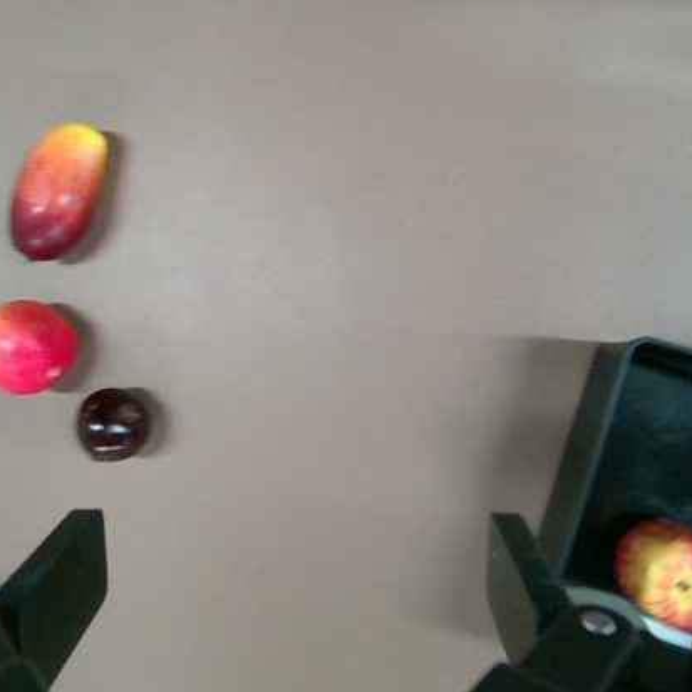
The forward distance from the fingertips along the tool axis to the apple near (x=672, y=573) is 27.5 cm.
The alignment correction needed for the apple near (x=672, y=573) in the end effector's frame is 24.5 cm right and 15.4 cm down.
